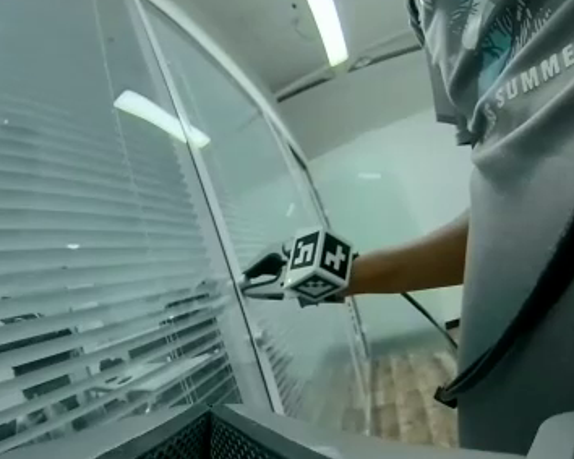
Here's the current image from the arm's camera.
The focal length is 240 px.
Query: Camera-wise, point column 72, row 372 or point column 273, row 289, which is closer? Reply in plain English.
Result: Looking at point column 72, row 372 and point column 273, row 289, what sits nearer the lens is point column 72, row 372.
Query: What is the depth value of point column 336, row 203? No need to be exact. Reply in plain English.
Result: The scene depth at point column 336, row 203 is 113 in.
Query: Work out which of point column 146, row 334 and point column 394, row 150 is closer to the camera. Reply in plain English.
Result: Comparing point column 146, row 334 and point column 394, row 150, the smaller distance from the camera belongs to point column 146, row 334.
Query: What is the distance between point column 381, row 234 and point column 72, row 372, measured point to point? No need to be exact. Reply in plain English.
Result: Taking depth into account, point column 381, row 234 and point column 72, row 372 are 112 in apart.
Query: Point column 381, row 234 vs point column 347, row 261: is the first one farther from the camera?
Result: Yes
